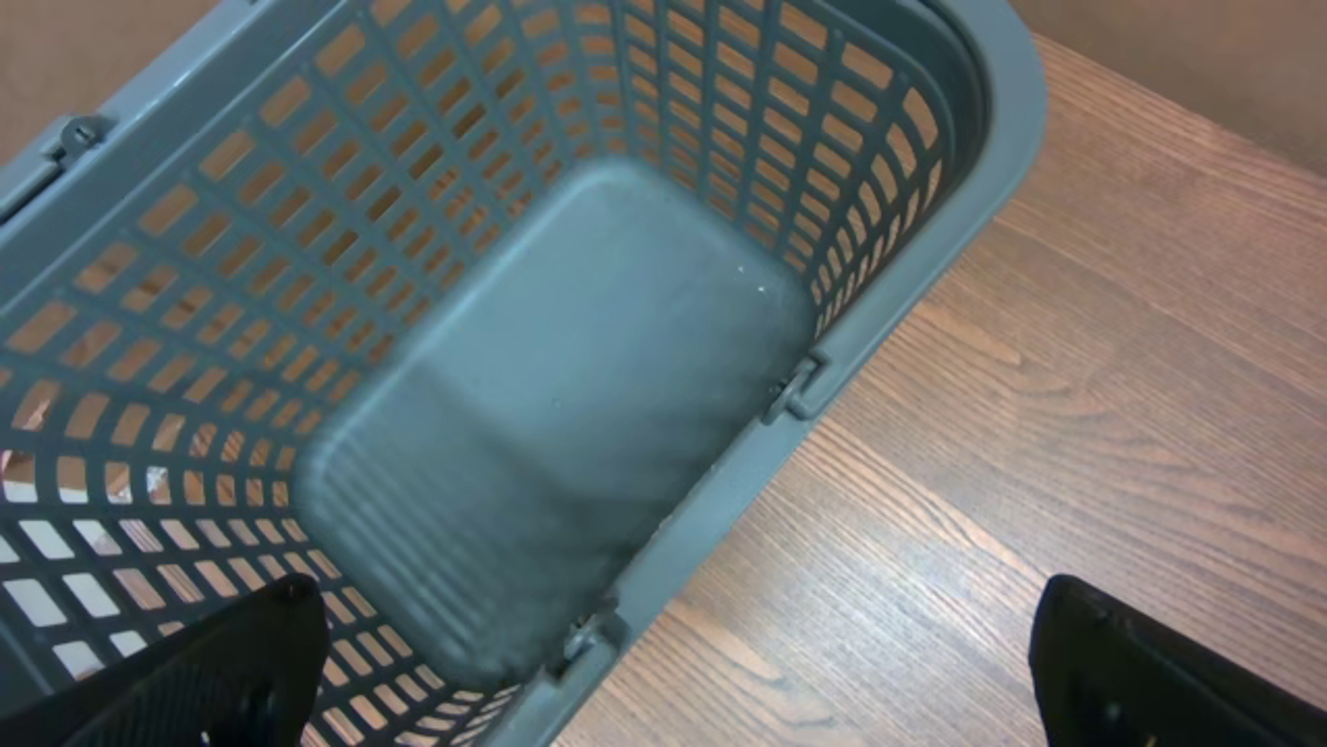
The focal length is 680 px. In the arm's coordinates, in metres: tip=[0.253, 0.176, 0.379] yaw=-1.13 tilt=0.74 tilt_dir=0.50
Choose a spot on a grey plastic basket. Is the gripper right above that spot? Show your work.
Grey plastic basket: at (316, 196)
Going straight down, the gripper lands at: (681, 593)
Error right in the picture ≈ -0.187 m
Error up in the picture ≈ 0.184 m
Picture right, in the arm's axes = (cos(yaw), sin(yaw)) = (cos(-1.13), sin(-1.13)) = (0.427, -0.904)
Picture up, in the arm's axes = (-sin(yaw), cos(yaw)) = (0.904, 0.427)
Move = error right × picture right + error up × picture up = -0.187 × (0.427, -0.904) + 0.184 × (0.904, 0.427) = (0.086, 0.248) m
New position = tip + move = (0.253, 0.176) + (0.086, 0.248) = (0.339, 0.424) m
Distance to move = √(0.086² + 0.248²) = 0.262 m
Lined up (within 0.02 m)? 0.262 ≥ 0.02, so no
